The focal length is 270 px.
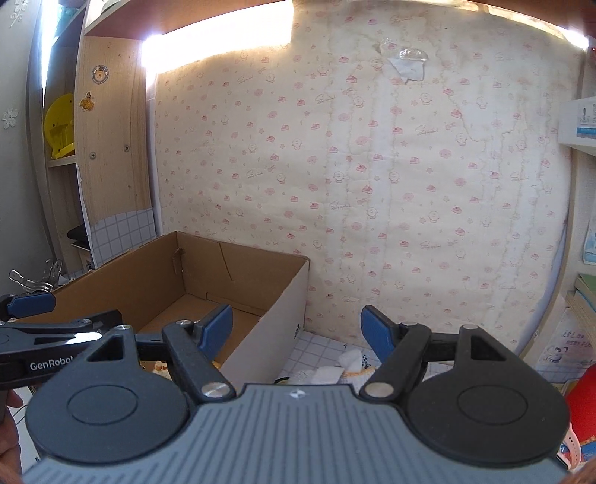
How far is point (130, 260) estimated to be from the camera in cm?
33.3

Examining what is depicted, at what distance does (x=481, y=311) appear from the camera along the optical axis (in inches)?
10.83

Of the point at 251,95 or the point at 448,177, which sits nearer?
the point at 448,177

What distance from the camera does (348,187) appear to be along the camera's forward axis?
0.291 metres

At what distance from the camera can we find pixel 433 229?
269 millimetres

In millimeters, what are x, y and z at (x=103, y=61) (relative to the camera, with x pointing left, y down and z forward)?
(286, -263, 264)

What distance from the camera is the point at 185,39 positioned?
30.0 cm

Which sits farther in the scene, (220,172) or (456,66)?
(220,172)

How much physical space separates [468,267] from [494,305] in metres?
0.064

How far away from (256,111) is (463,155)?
9.31 inches

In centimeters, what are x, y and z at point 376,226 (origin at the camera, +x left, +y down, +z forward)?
(-8.4, -1.7, 29.5)

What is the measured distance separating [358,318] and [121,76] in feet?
1.635

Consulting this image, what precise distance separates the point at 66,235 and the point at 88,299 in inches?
11.50

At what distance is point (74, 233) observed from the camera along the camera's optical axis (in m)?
0.415

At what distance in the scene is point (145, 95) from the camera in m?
0.359

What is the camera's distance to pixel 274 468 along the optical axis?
0.113 ft

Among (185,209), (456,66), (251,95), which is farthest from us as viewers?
(185,209)

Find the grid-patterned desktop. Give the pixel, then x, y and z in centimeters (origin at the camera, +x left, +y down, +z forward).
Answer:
[320, 344], at (-3.0, 14.3, 36.9)
